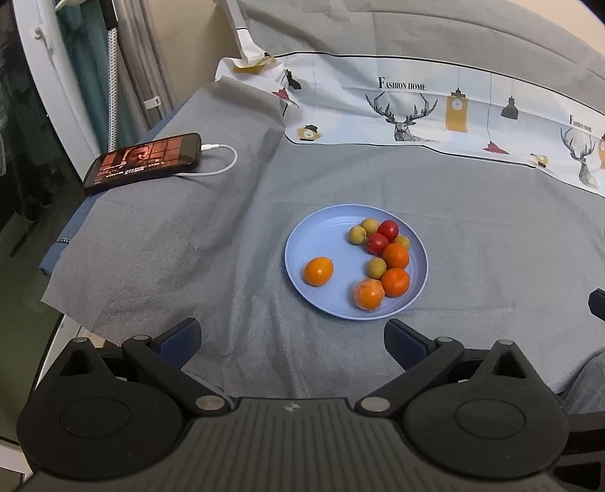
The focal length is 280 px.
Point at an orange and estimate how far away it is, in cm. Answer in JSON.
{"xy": [320, 268], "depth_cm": 34.4}
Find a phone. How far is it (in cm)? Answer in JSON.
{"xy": [162, 158], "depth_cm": 29.4}
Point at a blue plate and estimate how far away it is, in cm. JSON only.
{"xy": [322, 234], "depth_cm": 40.6}
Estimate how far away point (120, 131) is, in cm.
64.4
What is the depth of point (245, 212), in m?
0.416
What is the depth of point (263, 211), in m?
0.456
